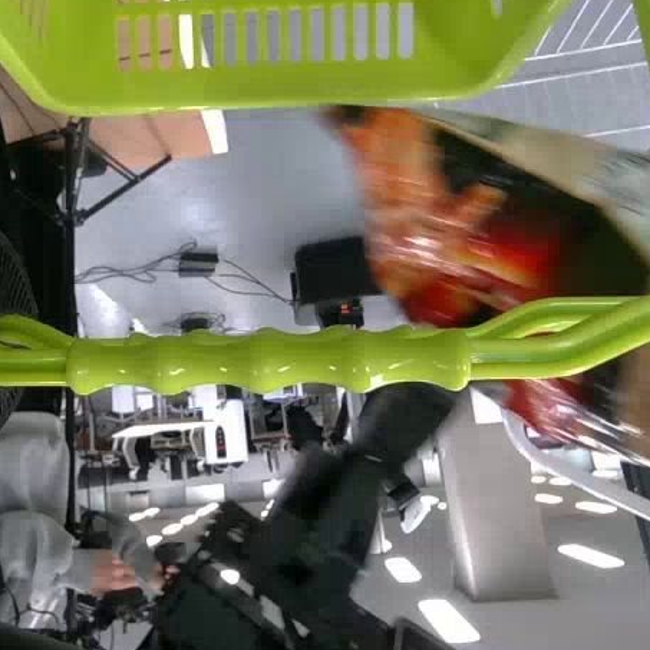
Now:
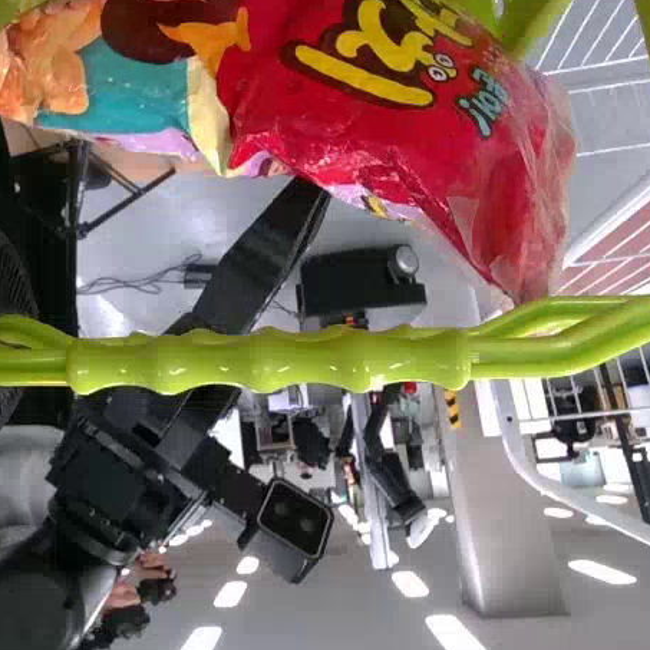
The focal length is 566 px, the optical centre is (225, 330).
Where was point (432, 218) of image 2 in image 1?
moved
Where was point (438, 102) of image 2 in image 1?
moved
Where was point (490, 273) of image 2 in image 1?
moved
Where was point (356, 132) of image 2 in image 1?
moved
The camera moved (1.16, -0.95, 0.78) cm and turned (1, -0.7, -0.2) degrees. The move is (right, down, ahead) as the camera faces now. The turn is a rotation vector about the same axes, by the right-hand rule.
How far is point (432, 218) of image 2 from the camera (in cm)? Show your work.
Match in image 1: it moved, so can't triangulate
Depth: about 18.3 cm
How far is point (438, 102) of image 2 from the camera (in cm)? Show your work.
Match in image 1: it moved, so can't triangulate
Depth: about 18.7 cm
